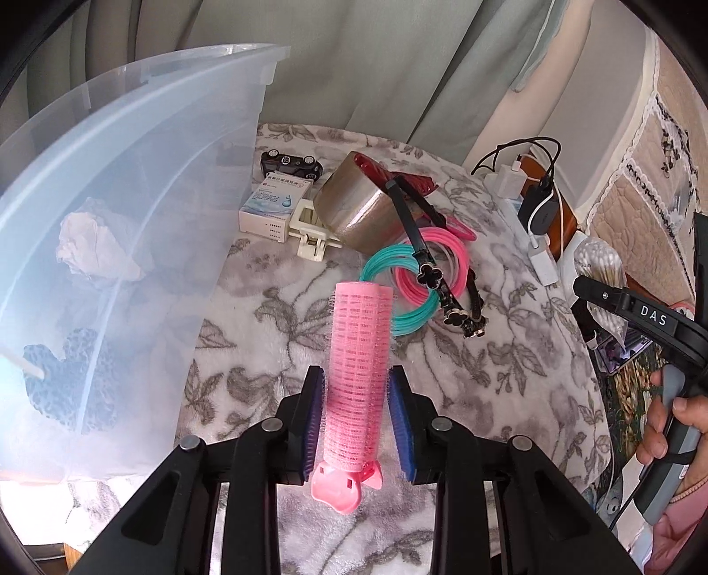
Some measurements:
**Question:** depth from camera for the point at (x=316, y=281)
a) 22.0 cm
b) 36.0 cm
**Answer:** a)

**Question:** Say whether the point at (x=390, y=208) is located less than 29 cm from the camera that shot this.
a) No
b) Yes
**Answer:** b)

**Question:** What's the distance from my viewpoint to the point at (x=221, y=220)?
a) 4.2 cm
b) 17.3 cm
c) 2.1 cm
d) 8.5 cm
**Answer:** b)

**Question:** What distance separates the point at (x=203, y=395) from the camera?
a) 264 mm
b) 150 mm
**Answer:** b)

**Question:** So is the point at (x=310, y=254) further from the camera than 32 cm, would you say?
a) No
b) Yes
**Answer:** a)

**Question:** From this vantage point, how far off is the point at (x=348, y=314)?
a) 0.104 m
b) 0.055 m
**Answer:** a)

